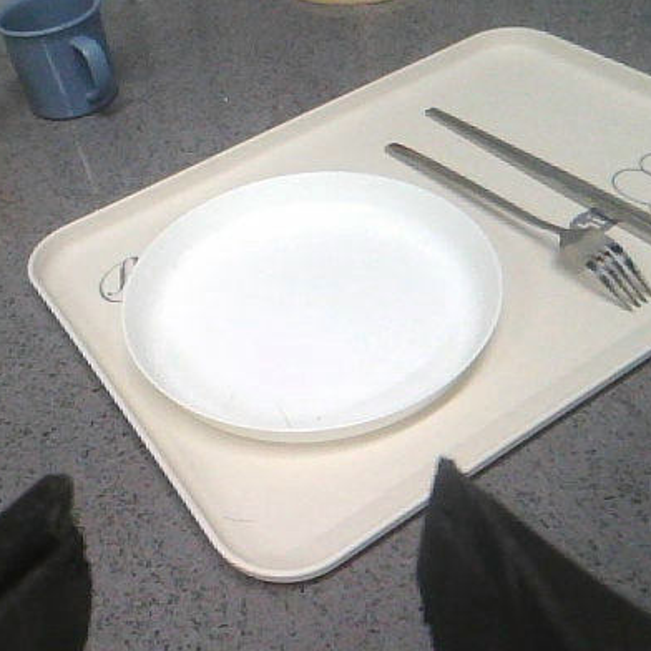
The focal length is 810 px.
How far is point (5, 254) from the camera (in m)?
0.480
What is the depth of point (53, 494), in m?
0.101
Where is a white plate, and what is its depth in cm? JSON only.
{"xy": [309, 306], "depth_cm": 40.8}
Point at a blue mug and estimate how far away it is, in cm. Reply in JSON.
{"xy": [50, 29], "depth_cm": 53.2}
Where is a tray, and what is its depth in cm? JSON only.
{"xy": [286, 510], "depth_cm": 33.1}
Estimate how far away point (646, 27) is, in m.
0.552
